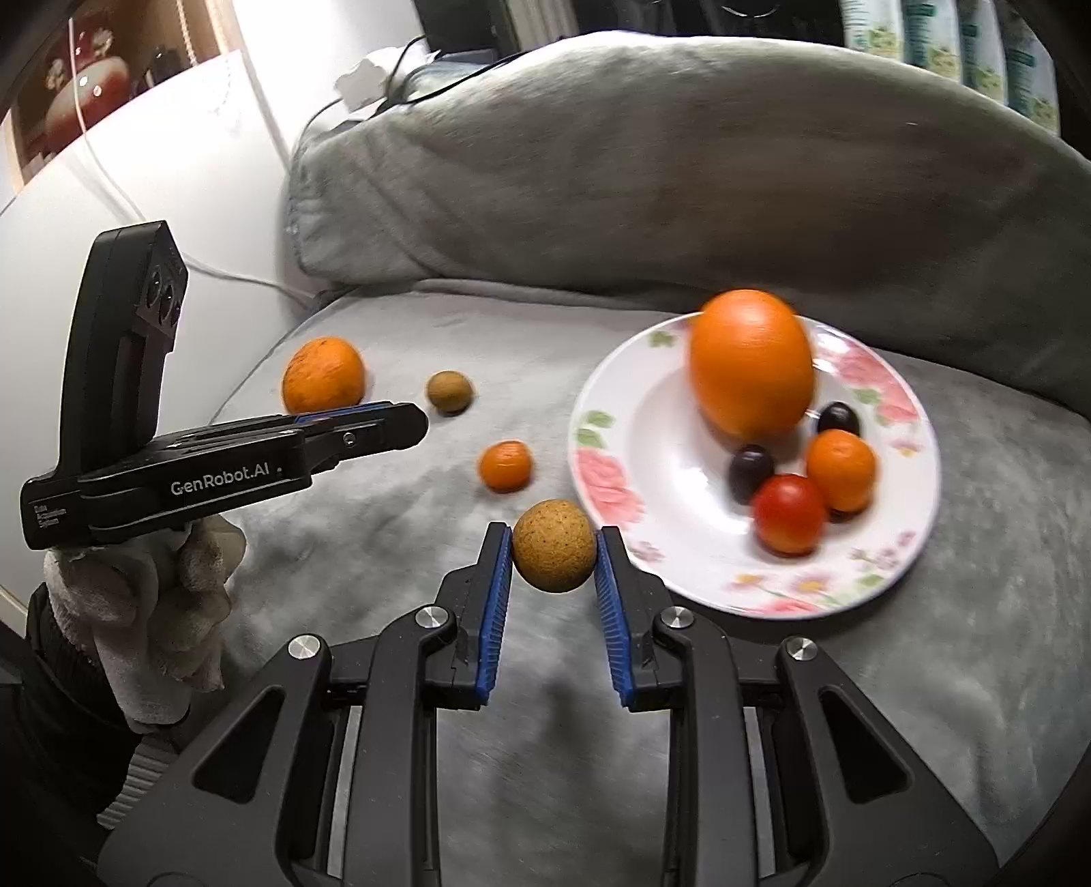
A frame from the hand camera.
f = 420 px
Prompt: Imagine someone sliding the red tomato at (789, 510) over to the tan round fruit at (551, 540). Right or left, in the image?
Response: Left

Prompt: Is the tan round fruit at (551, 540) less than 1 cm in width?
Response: No

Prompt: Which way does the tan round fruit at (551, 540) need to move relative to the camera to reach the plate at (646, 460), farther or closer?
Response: Farther

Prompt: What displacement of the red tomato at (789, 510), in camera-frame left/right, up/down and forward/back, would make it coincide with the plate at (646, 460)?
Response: 4.6 cm left, 1.6 cm up and 5.8 cm forward

